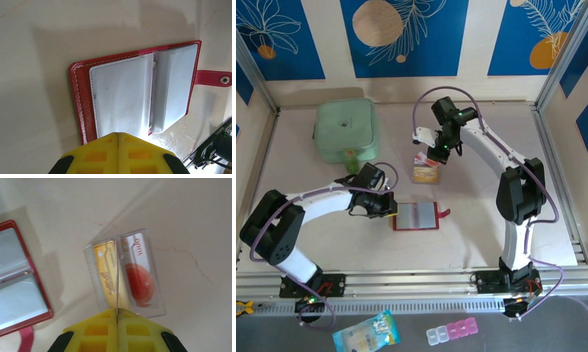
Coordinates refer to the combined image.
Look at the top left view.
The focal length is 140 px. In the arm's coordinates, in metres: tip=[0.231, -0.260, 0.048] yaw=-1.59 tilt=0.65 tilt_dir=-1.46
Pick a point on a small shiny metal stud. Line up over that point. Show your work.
Small shiny metal stud: pixel (225, 79)
Spot straight below the gripper: (100, 123)
Offset right in the picture ≈ 0.169 m
Offset up in the picture ≈ 0.007 m
Picture right, in the arm's axes = (cos(yaw), sin(yaw)) = (cos(-1.59), sin(-1.59)) = (-0.019, -1.000)
Picture up, in the arm's axes = (-sin(yaw), cos(yaw)) = (1.000, -0.019)
Move = offset right × picture right + offset up × picture up = 0.169 × (-0.019, -1.000) + 0.007 × (1.000, -0.019) = (0.004, -0.169) m
Goal = tip + move = (0.231, -0.260) + (0.004, -0.169) = (0.235, -0.429) m
Length of the move = √(0.004² + (-0.169)²) = 0.169 m
Lined up already (within 0.02 m)? 0.169 ≥ 0.02, so no
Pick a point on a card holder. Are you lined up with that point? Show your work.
Card holder: pixel (78, 105)
Spot straight below the gripper: (100, 123)
Offset right in the picture ≈ -0.015 m
Offset up in the picture ≈ 0.021 m
Picture right, in the arm's axes = (cos(yaw), sin(yaw)) = (cos(-1.59), sin(-1.59)) = (-0.019, -1.000)
Picture up, in the arm's axes = (-sin(yaw), cos(yaw)) = (1.000, -0.019)
Move = offset right × picture right + offset up × picture up = -0.015 × (-0.019, -1.000) + 0.021 × (1.000, -0.019) = (0.021, 0.015) m
Goal = tip + move = (0.231, -0.260) + (0.021, 0.015) = (0.252, -0.245) m
Length of the move = √(0.021² + 0.015²) = 0.026 m
Lined up (within 0.02 m)? 0.026 ≥ 0.02, so no
